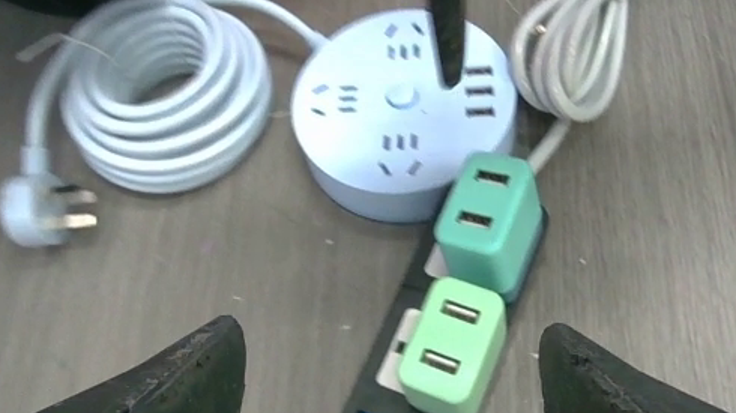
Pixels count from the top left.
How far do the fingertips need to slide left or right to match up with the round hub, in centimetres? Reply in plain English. Roughly 0.3 centimetres right.
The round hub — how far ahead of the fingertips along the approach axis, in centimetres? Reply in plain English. 16.4 centimetres or so.
